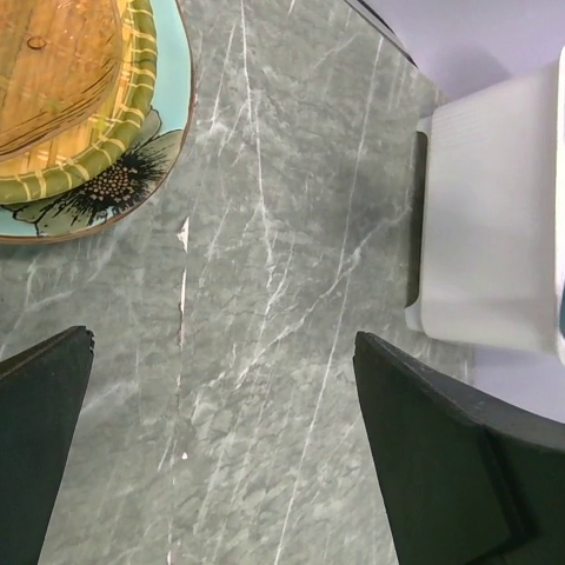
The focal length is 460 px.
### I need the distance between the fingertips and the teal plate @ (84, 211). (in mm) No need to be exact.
110 millimetres

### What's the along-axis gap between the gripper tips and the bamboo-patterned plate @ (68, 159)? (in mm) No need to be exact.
92 millimetres

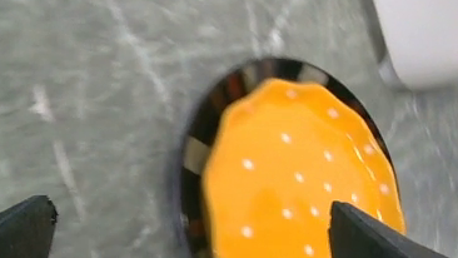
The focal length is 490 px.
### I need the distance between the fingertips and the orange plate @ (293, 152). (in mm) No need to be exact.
241 millimetres

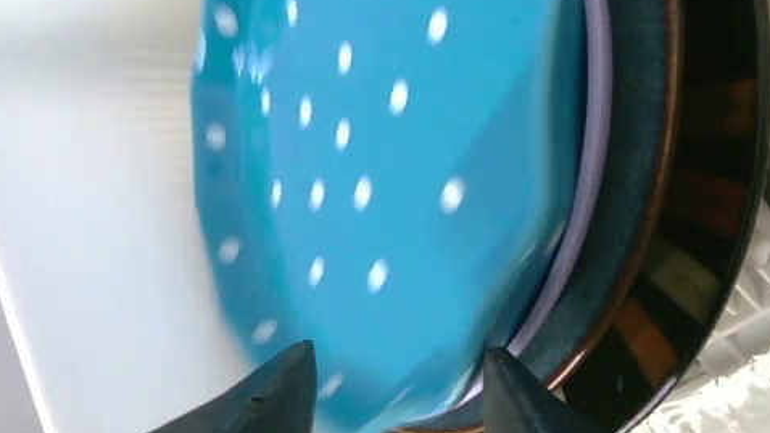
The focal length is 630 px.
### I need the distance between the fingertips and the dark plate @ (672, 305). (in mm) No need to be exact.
66 millimetres

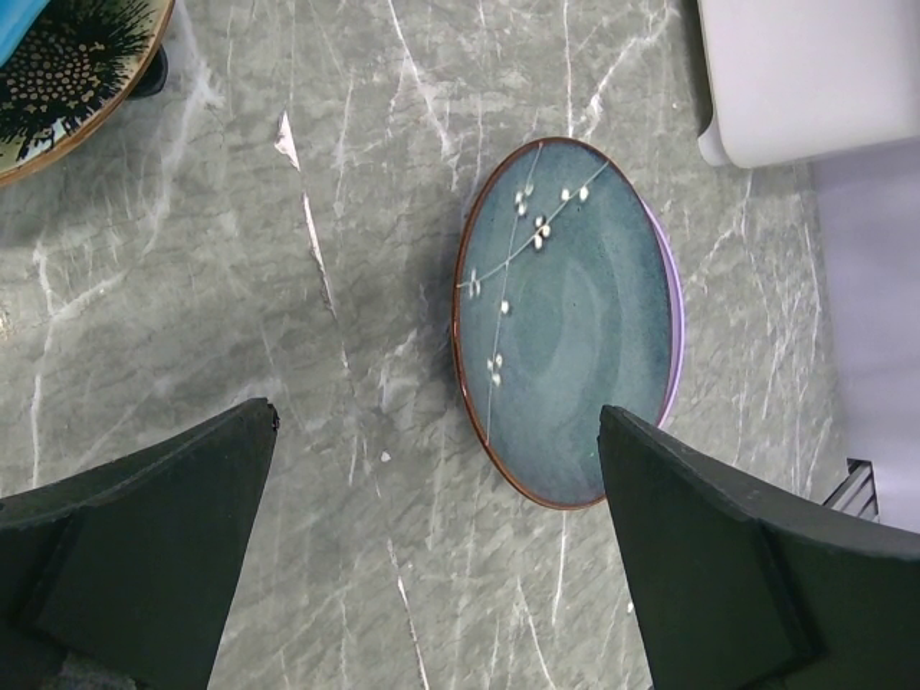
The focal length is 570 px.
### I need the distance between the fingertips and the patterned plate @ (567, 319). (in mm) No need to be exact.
213 millimetres

